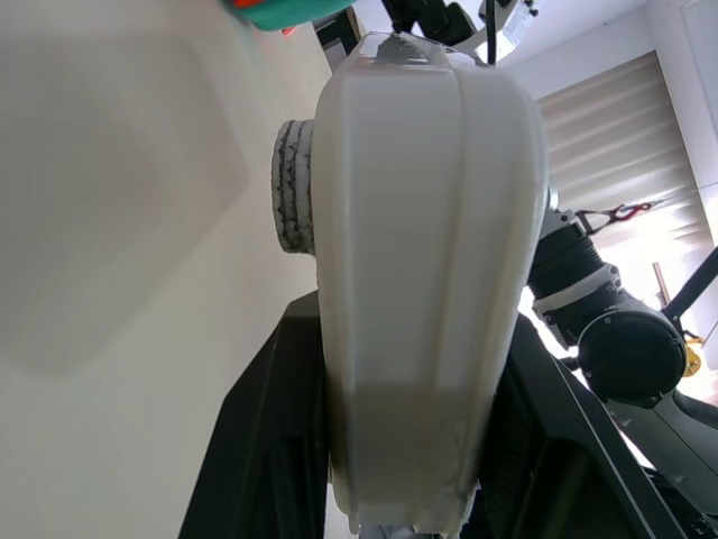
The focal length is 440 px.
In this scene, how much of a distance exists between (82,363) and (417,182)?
0.395 ft

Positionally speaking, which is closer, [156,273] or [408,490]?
[408,490]

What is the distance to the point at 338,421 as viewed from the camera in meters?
0.06

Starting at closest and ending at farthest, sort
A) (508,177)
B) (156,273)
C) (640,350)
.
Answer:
1. (508,177)
2. (156,273)
3. (640,350)

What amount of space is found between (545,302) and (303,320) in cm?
27.0

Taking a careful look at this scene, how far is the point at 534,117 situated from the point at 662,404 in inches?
12.18

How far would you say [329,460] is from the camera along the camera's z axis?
0.224ft

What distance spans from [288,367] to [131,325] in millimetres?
110

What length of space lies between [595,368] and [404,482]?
0.26 meters

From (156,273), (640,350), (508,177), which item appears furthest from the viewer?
(640,350)

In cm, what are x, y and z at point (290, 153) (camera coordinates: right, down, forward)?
(-1.0, -1.7, 6.5)

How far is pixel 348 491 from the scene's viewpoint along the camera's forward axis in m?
0.07

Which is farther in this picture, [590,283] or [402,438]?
[590,283]

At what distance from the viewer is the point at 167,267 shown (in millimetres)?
171

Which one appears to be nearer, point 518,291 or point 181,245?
point 518,291

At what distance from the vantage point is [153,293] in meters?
0.16

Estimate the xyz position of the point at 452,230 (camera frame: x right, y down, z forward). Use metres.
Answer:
(0.012, -0.005, 0.054)

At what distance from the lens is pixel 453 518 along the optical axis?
0.07 m

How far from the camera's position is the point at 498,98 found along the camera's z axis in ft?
0.18

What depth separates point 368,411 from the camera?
2.45 inches

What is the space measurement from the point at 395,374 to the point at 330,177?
0.03 meters

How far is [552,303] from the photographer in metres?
0.30

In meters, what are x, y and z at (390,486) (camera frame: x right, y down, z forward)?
(0.005, 0.034, 0.070)
